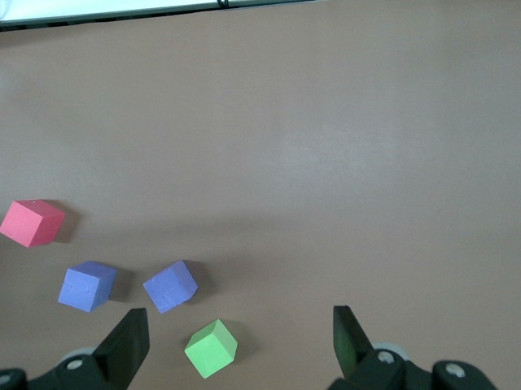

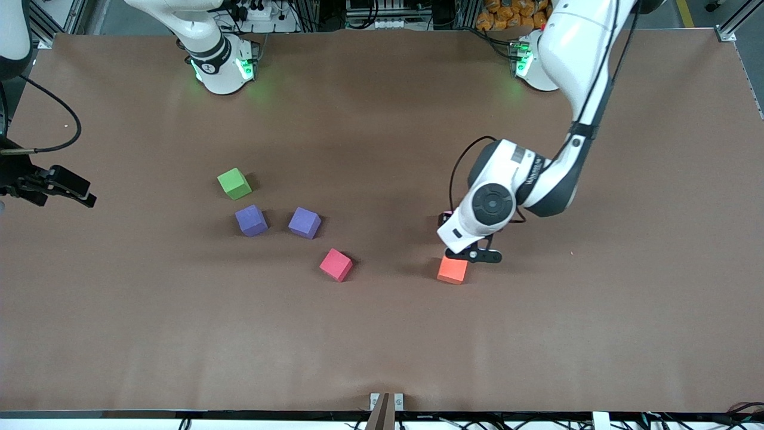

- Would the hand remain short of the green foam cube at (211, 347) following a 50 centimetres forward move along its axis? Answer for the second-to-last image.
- no
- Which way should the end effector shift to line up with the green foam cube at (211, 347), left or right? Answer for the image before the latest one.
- Pretty sure it's left.
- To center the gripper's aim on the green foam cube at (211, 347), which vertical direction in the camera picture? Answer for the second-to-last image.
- Needs to go down.
